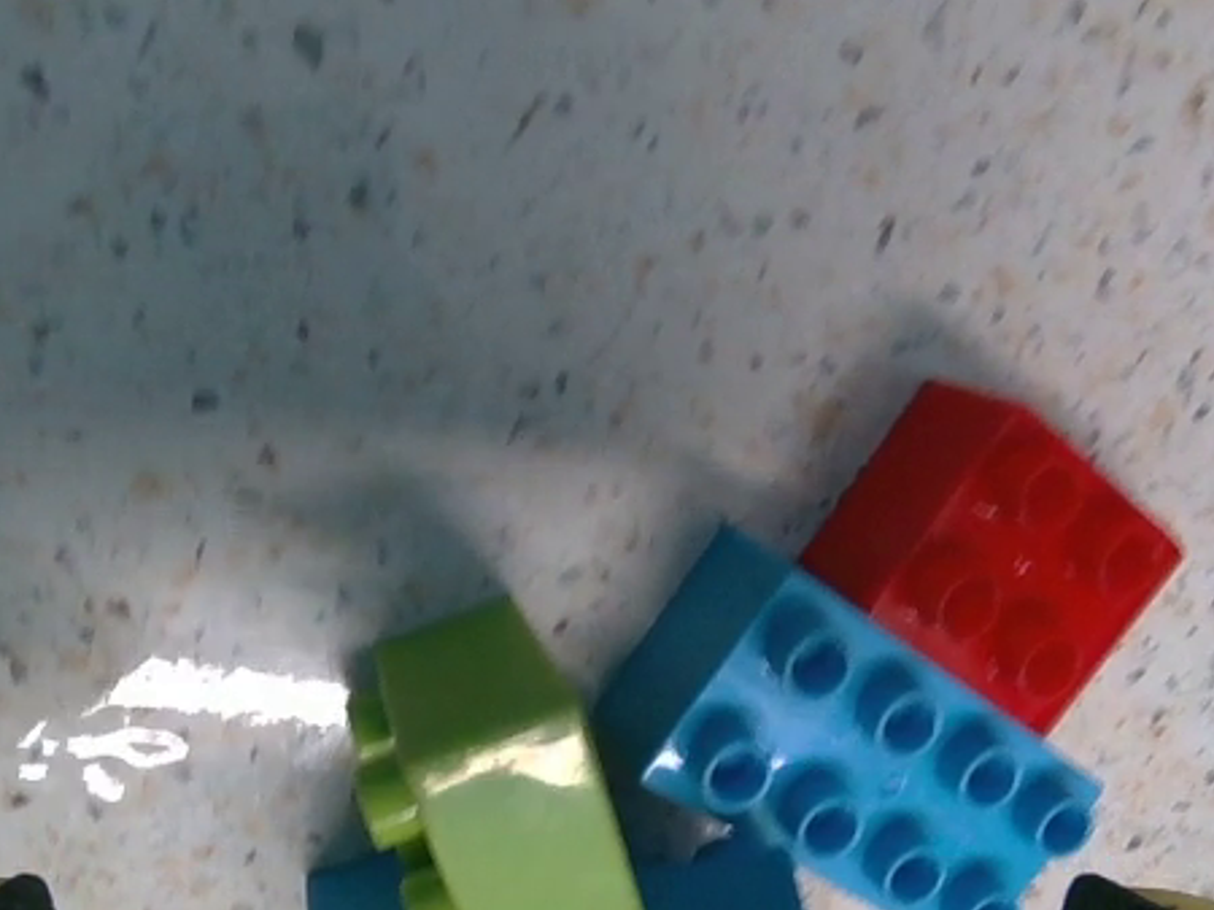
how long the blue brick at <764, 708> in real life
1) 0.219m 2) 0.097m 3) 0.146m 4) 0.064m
4
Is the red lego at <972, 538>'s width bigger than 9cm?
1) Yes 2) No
2
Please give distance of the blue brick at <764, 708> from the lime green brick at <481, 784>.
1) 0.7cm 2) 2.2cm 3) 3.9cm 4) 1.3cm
3
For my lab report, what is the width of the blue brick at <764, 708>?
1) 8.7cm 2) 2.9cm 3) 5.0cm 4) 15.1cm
2
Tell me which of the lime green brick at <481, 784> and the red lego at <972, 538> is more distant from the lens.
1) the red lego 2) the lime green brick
1
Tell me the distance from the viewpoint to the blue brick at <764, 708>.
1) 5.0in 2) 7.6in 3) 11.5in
1
